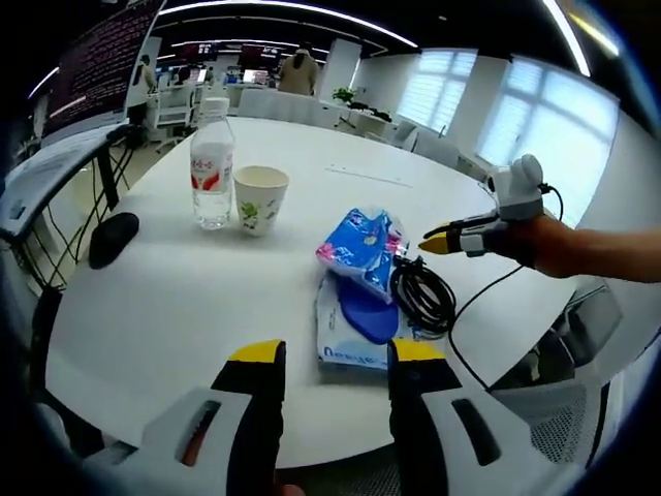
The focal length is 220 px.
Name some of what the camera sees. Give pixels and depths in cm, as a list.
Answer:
- plastic sleeve (352,346): 19.6 cm
- worktop (154,301): 16.5 cm

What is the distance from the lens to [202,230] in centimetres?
26.2

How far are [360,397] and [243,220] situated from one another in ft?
0.814

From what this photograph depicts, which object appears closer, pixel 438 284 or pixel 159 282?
pixel 159 282

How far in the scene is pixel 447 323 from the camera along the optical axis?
24.9cm

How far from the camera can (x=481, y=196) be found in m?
0.996

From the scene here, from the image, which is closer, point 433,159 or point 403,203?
point 403,203

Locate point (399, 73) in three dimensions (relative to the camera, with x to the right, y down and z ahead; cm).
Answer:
(141.3, -390.9, 366.7)

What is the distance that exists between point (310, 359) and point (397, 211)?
374 millimetres

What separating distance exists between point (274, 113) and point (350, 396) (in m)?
1.221

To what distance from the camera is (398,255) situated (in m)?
0.308

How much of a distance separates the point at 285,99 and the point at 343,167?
73.5 centimetres

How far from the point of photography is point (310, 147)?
66.9 cm

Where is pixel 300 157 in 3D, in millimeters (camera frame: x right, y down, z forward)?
(-102, -245, 565)

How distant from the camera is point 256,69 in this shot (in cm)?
231.8

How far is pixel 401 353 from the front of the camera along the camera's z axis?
0.090 meters

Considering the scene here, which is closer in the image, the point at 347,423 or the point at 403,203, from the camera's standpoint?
the point at 347,423

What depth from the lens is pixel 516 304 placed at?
0.339m
